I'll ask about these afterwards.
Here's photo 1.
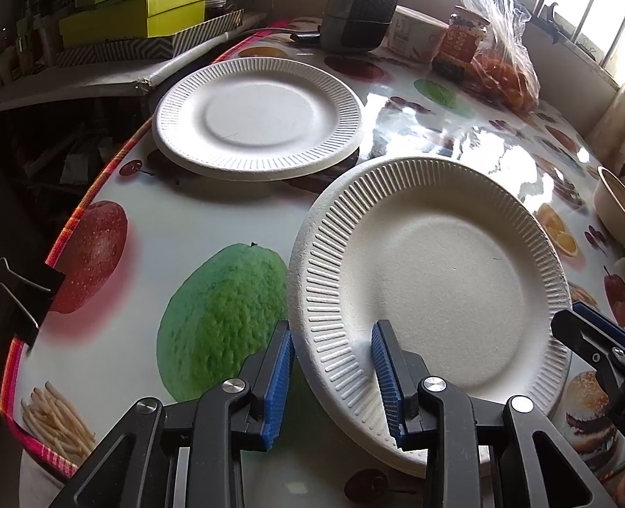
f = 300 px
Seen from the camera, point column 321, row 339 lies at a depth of 11.4 centimeters.
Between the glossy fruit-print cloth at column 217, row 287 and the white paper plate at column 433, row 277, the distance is 11.1 centimeters.
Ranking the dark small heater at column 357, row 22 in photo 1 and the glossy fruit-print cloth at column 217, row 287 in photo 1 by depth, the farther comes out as the dark small heater.
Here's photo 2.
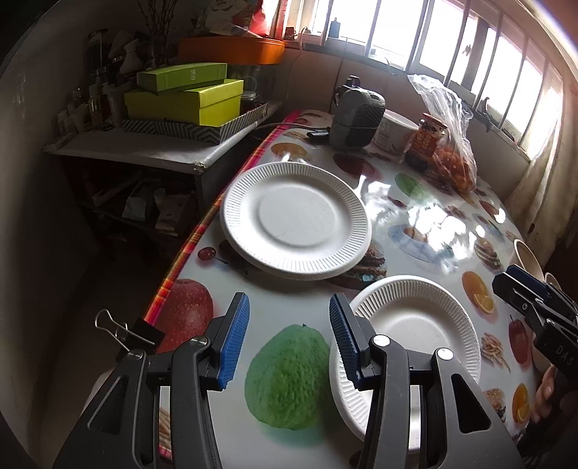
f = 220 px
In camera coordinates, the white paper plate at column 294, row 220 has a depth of 25.3 centimeters.
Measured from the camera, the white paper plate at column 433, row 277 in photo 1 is 14.5 centimeters away.
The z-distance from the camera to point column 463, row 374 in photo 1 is 12.2 centimeters.
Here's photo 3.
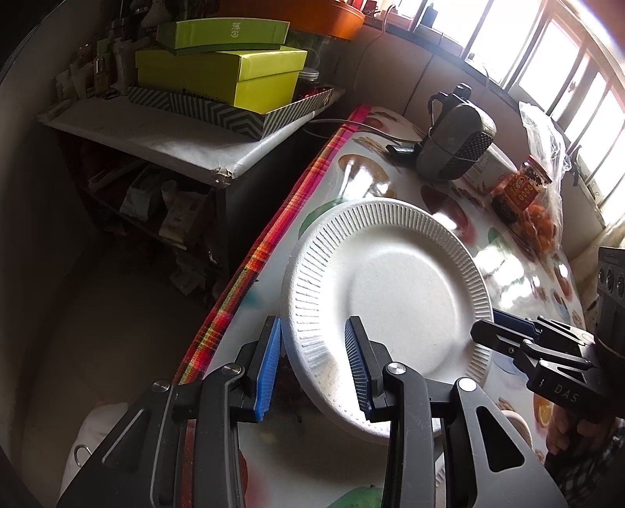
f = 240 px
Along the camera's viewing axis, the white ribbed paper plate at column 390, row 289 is 15.6 centimeters out.
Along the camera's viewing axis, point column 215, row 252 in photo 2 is 21.5 centimeters out.
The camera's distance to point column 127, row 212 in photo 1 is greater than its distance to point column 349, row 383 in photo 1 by 5.1 centimeters.
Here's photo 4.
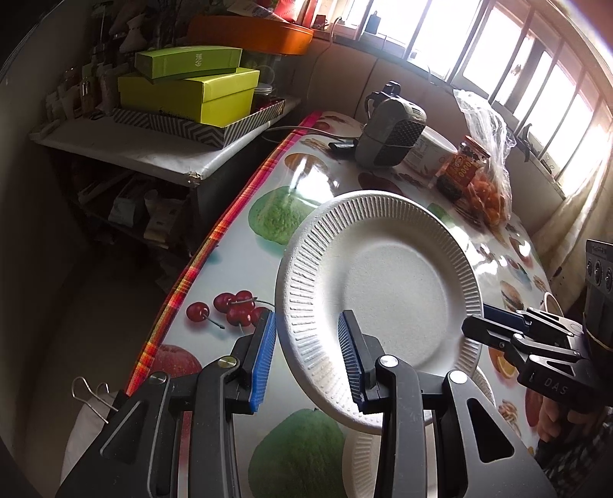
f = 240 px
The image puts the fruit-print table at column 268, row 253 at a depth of 21.8 centimeters.
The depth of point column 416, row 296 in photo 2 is 19.8 centimeters.
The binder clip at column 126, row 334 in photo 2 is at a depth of 14.3 centimeters.
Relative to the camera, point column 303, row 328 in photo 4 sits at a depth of 12.2 centimeters.
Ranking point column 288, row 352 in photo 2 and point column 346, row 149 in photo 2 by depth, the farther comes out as point column 346, row 149 in photo 2.
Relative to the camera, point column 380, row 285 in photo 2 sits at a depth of 19.3 centimeters.
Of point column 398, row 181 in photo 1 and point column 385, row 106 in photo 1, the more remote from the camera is point column 385, row 106 in photo 1.
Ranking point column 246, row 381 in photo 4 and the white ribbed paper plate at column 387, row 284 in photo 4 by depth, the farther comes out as the white ribbed paper plate at column 387, row 284 in photo 4.
